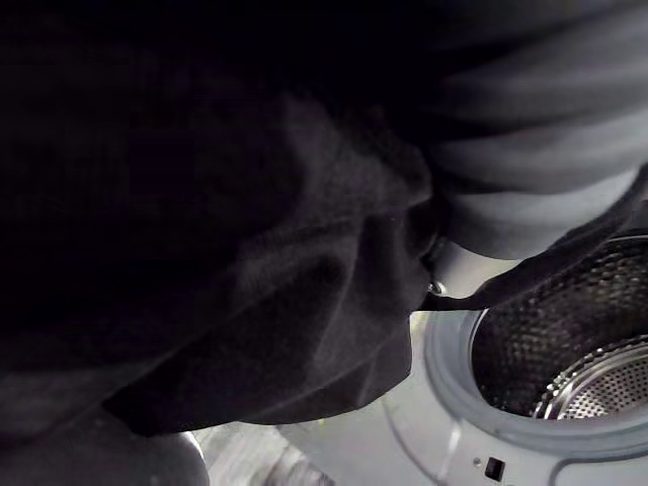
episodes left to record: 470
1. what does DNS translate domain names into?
IP addresses
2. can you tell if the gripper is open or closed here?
No, the dark fabric fills most of the view and the jaws can't be made out.
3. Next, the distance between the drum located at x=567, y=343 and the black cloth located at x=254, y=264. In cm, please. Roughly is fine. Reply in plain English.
The drum located at x=567, y=343 and the black cloth located at x=254, y=264 are 71 cm apart.
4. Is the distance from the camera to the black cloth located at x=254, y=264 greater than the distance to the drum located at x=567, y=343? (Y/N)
N
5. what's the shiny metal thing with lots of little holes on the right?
It's the inside of a washing machine drum.
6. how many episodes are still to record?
470 episodes
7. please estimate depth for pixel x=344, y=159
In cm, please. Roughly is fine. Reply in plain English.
From the viewpoint of this photo, pixel x=344, y=159 is 6 cm away.
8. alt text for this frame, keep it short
Dark fabric beside an open front-loader
